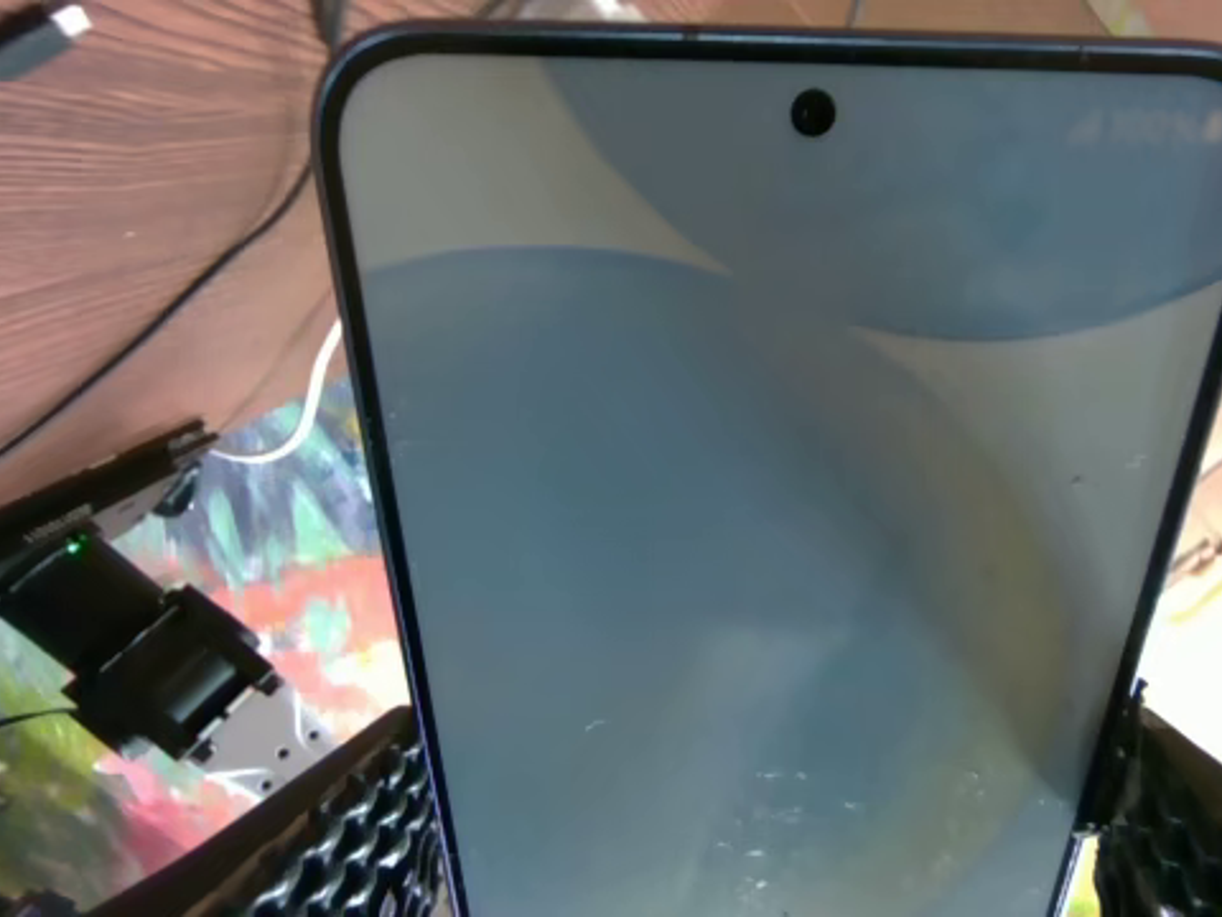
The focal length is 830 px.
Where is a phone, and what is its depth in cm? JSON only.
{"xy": [793, 291], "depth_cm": 6.8}
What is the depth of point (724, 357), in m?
0.071
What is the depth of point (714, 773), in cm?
9.0
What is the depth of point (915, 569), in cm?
7.9
